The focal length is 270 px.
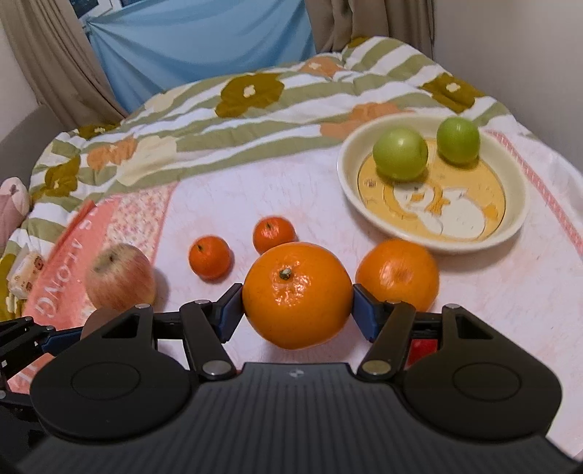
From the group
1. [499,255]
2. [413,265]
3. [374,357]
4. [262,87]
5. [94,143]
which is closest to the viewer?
[374,357]

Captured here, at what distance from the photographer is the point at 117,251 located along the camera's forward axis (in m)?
0.202

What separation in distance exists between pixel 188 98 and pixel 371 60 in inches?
29.20

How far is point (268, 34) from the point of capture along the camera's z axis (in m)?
1.136

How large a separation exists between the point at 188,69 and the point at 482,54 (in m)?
1.411

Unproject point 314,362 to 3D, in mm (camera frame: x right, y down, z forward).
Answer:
(13, 95, 173)

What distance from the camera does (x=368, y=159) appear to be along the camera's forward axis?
0.932 ft

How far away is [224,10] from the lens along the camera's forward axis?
1.000 m

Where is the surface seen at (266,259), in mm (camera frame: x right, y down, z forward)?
(-14, 15, 127)

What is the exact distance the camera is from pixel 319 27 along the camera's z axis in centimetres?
100.0

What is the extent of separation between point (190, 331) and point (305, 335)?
5.4cm

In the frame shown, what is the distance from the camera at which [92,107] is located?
3.515 feet

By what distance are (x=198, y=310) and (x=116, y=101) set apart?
1.687 metres

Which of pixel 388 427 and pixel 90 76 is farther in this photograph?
pixel 90 76

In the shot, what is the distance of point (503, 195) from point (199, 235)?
32.0cm

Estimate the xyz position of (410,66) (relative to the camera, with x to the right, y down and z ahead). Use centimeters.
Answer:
(42.1, -58.5, 81.0)

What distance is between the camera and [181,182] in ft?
1.131

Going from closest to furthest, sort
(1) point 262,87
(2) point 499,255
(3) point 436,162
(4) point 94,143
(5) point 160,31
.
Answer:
(2) point 499,255 < (3) point 436,162 < (1) point 262,87 < (4) point 94,143 < (5) point 160,31

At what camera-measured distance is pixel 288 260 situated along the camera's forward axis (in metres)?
0.122

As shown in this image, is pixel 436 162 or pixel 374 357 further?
pixel 436 162

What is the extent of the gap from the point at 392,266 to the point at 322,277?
68 mm

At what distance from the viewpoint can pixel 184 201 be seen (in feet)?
1.025

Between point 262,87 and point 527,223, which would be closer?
point 527,223
